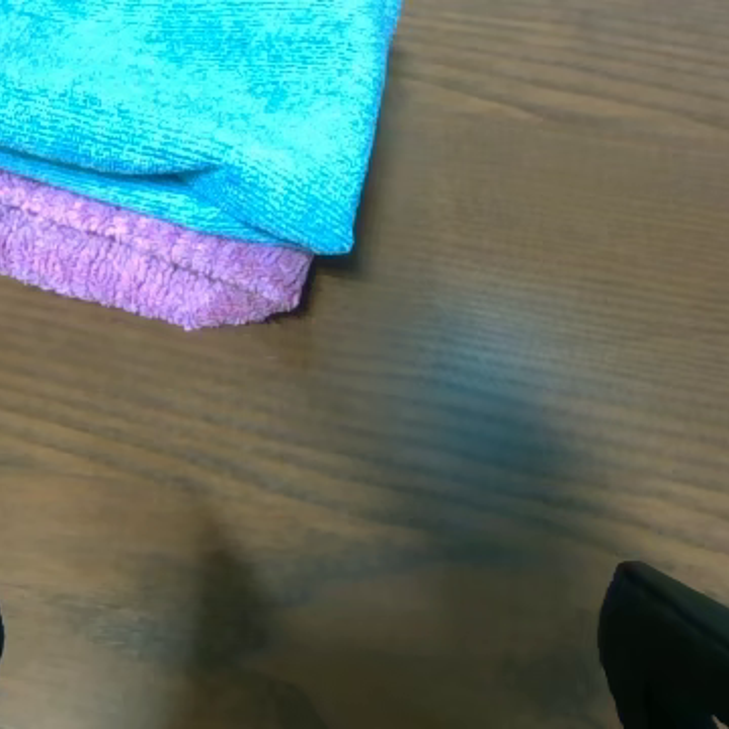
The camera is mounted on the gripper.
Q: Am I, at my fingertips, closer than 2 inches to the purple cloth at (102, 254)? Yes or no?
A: No.
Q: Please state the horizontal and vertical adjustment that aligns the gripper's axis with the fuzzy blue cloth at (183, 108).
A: 1 inch to the left / 2 inches up.
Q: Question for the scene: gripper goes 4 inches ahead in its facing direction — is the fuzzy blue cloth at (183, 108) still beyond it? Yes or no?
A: Yes.
